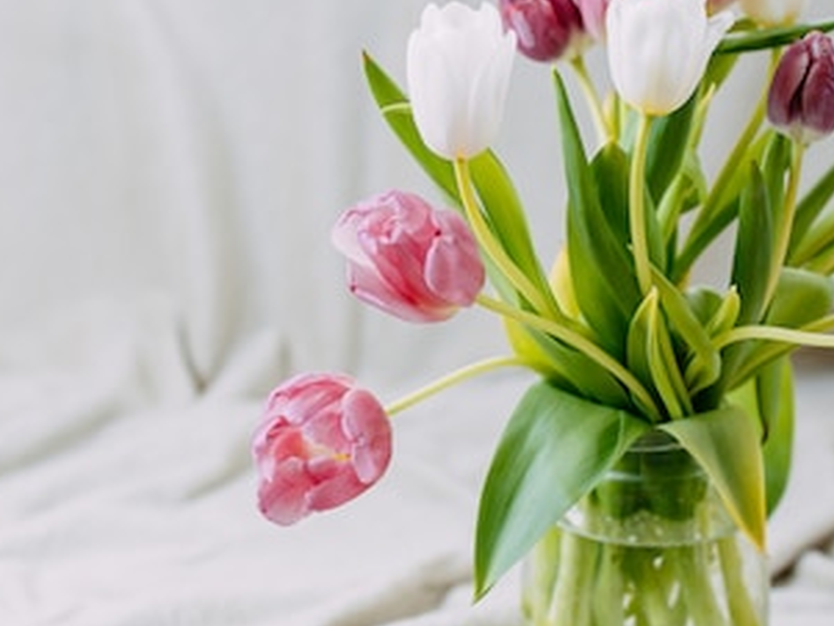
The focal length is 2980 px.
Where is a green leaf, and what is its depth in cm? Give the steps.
Position in the image: (544, 472)
Opposite edges: (475, 596), (591, 403)
Size in pixels = sqrt((591 - 475)^2 + (596 - 403)^2) = 225 px
Physical size: about 10.4 cm
Depth = focal length * physical size / size in pixels = 2980 * 10.4 / 225 = 137.7 cm
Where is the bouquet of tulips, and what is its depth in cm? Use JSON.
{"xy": [671, 214], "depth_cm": 142.0}
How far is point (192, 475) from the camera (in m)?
1.986
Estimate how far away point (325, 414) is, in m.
1.298
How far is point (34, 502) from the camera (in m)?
1.965
